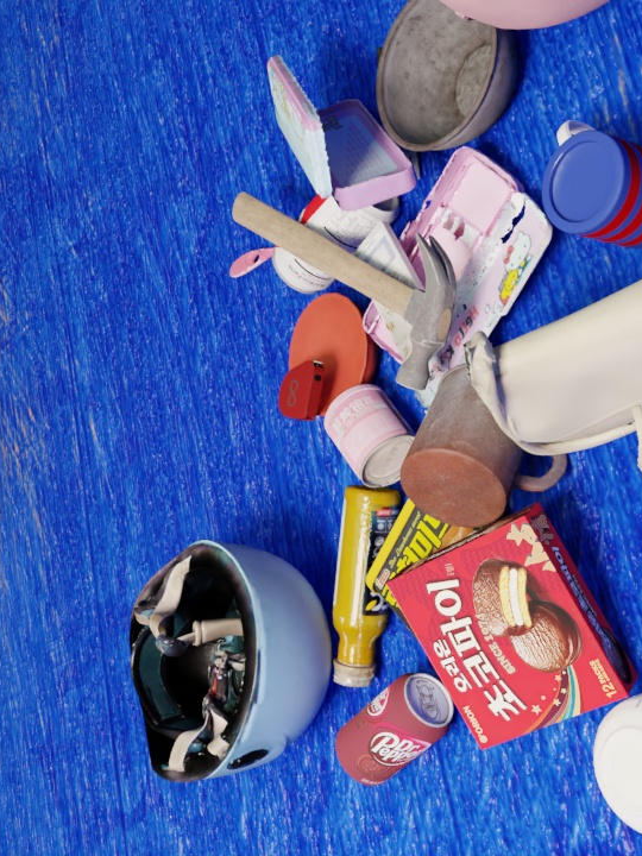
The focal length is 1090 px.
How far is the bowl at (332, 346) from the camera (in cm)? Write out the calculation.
Edge pixels: (317, 296), (367, 383)
Real span ≈ 9.9 cm
Span in pixels = √((367 - 317)² + (383 - 296)²) = 100 px
Depth = focal length × real span / span in pixels = 1090 × 9.9 / 100 = 107.9 cm
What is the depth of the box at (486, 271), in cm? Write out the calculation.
Edge pixels: (510, 174), (394, 357)
Real span ≈ 18.9 cm
Span in pixels = √((510 - 394)² + (357 - 174)²) = 217 px
Depth = focal length × real span / span in pixels = 1090 × 18.9 / 217 = 94.9 cm
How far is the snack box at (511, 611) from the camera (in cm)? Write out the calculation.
Edge pixels: (460, 541), (564, 720)
Real span ≈ 16.0 cm
Span in pixels = √((564 - 460)² + (720 - 541)²) = 207 px
Depth = focal length × real span / span in pixels = 1090 × 16.0 / 207 = 84.3 cm
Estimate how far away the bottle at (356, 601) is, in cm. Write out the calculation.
Edge pixels: (371, 488), (354, 686)
Real span ≈ 18.8 cm
Span in pixels = √((371 - 354)² + (686 - 488)²) = 199 px
Depth = focal length × real span / span in pixels = 1090 × 18.8 / 199 = 103.0 cm
